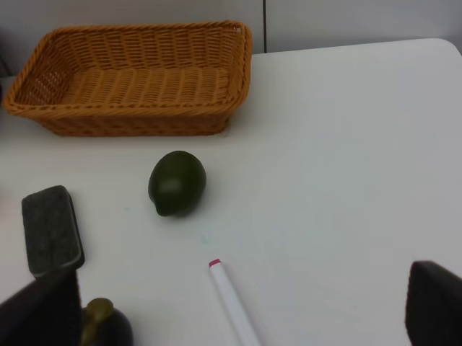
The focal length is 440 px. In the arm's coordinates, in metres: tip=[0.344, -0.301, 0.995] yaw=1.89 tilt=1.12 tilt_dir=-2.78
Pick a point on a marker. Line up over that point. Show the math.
Marker: at (233, 305)
Spot straight below the gripper: below the image
Offset right in the image ≈ -0.012 m
Offset up in the image ≈ 0.111 m
Image right, in the arm's axes = (cos(yaw), sin(yaw)) = (cos(1.89), sin(1.89)) = (-0.314, 0.949)
Image up, in the arm's axes = (-sin(yaw), cos(yaw)) = (-0.949, -0.314)
Move = offset right · image right + offset up · image up = -0.012 · (-0.314, 0.949) + 0.111 · (-0.949, -0.314) = (-0.102, -0.046) m
Goal = tip + move = (0.344, -0.301) + (-0.102, -0.046) = (0.242, -0.347) m
Length of the move = √((-0.102)² + (-0.046)²) = 0.112 m
Already lined up (within 0.02 m)? 0.112 ≥ 0.02, so no
